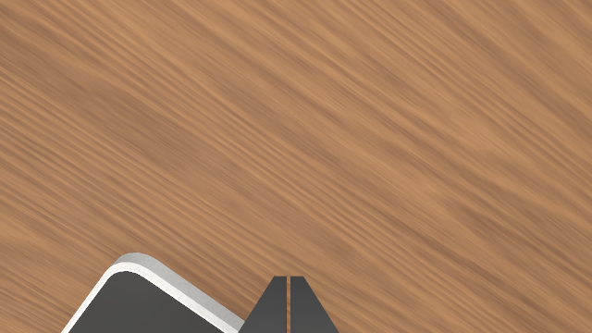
- Quick one: the spot at [491, 258] nearer the lens than the spot at [17, 265]? Write 1 for yes and 0 for no.
- 1
- Quick one: the spot at [171, 244] nearer the lens than the spot at [536, 129]? Write 1 for yes and 0 for no.
- 0
- Distance between the spot at [154, 233] and the spot at [536, 129] please
- 10.8 cm.
- Say the depth of the spot at [154, 233].
- 11.3 cm.
- Can you estimate how far the spot at [154, 256] is from the spot at [171, 244]?
- 0.8 cm.
- I want to know how far the spot at [129, 163] is from the camera.
- 10.6 cm.
- How far back from the lens is the spot at [154, 256]?
- 11.6 cm.
